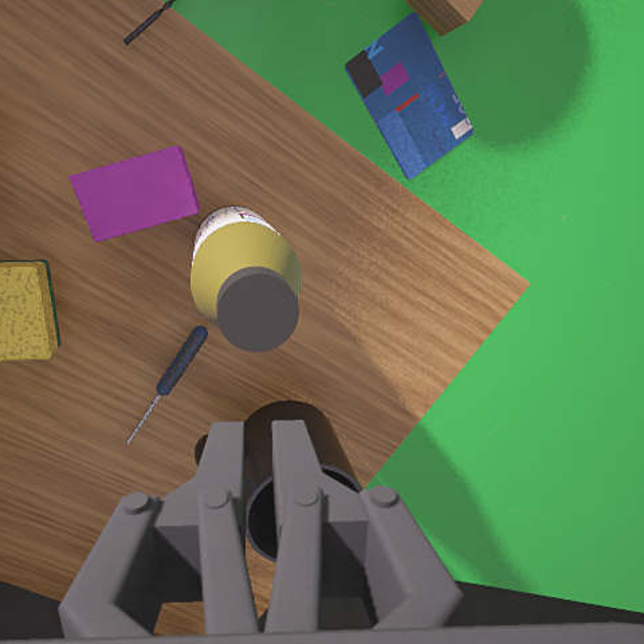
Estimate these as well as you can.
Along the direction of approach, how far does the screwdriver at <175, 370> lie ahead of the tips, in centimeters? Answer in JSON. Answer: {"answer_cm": 19.6}
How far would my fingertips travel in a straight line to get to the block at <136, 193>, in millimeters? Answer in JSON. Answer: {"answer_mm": 179}
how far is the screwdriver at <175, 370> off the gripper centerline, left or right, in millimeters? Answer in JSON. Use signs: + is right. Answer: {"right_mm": -58}
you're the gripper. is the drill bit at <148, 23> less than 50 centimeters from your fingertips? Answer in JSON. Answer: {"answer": true}
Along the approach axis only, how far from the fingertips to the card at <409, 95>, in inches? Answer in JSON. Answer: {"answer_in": 9.0}
